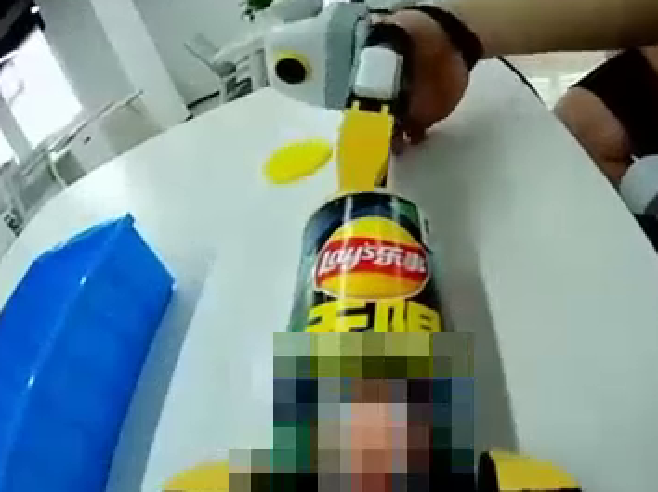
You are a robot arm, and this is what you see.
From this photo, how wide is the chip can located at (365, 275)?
Around 5.1cm, I'd say.

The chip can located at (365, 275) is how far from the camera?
Looks like 13.1cm.

